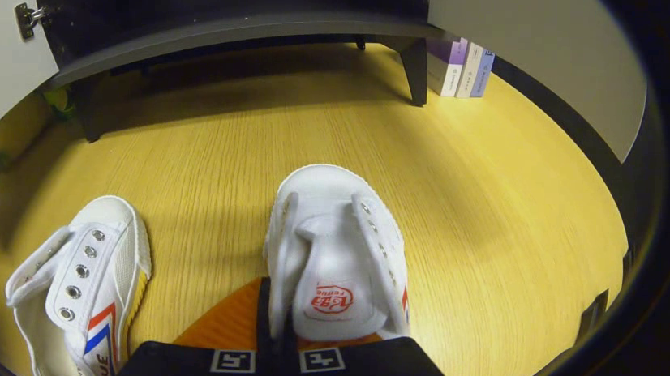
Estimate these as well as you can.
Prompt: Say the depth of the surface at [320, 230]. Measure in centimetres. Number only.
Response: 13.5

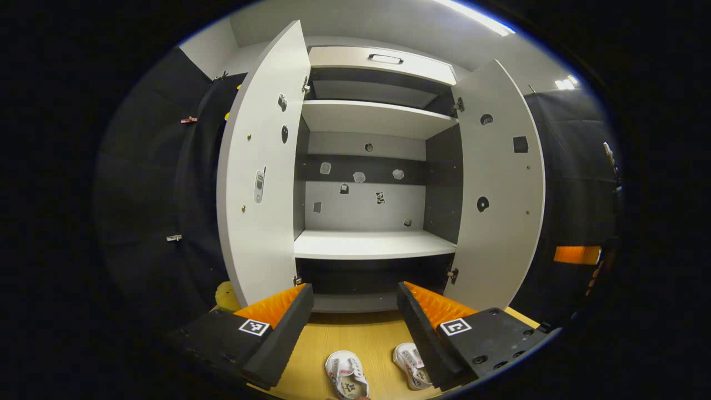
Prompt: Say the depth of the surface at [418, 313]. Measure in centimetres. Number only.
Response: 8.8

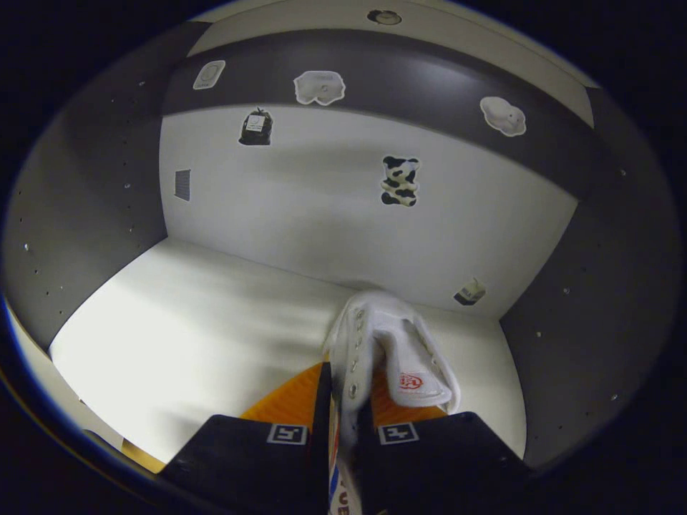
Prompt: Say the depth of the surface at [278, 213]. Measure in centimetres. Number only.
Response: 22.0

